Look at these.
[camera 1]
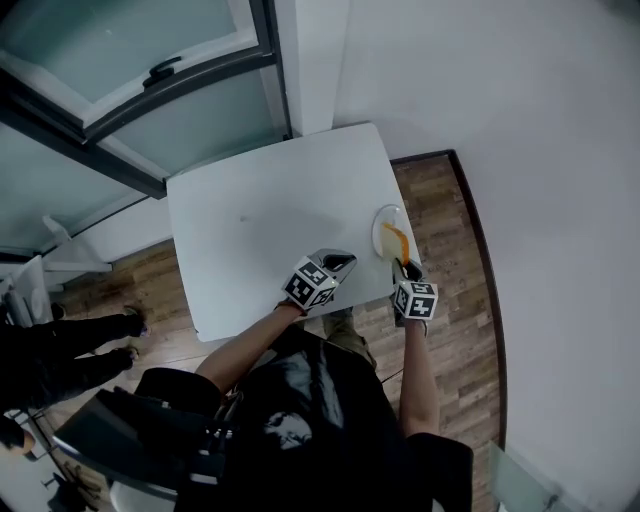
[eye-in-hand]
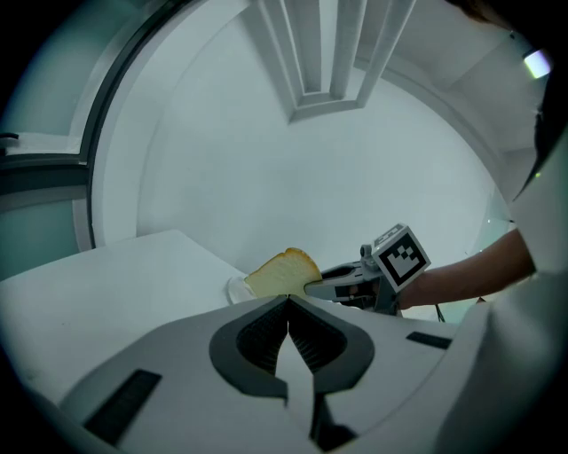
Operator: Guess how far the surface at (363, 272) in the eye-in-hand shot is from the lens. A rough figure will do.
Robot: 20 centimeters
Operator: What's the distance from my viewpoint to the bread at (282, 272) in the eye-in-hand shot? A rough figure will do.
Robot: 23 centimeters
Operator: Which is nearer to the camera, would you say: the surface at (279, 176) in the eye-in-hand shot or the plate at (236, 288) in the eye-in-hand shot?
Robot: the plate at (236, 288) in the eye-in-hand shot
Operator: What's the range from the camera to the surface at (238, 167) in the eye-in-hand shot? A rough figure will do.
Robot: 68 centimeters
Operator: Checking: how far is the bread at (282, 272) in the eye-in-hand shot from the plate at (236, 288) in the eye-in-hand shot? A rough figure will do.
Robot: 18 centimeters
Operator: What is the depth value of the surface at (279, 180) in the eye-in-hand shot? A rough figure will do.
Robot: 102 centimeters
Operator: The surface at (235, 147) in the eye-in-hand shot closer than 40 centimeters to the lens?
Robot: nope
